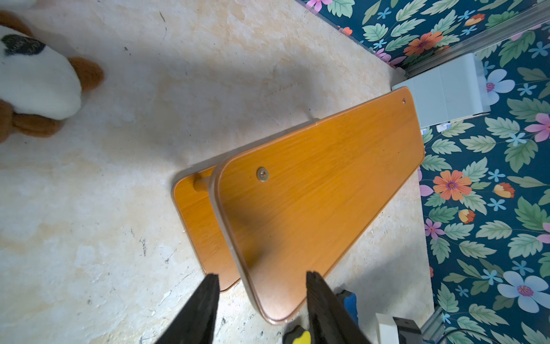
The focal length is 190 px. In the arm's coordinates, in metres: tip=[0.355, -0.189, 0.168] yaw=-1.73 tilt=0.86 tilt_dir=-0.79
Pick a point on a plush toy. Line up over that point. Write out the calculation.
Plush toy: at (44, 80)
Where the gripper would land: (258, 277)
Offset right in the image: about -0.124 m
Offset up in the image: about 0.125 m
Image right, in the arm's axes = (cos(yaw), sin(yaw)) = (cos(-1.73), sin(-1.73)) = (-0.159, -0.987)
Image up, in the arm's axes = (-sin(yaw), cos(yaw)) = (0.987, -0.159)
Move = offset right * image right + offset up * image up = -0.124 * (-0.159, -0.987) + 0.125 * (0.987, -0.159) = (0.143, 0.103) m
Target = tip + move = (0.355, -0.189) + (0.143, 0.103) = (0.498, -0.086) m
Length of the move = sqrt(0.143^2 + 0.103^2) = 0.176 m
Lined up before the move (within 0.02 m)? 0.176 >= 0.02, so no
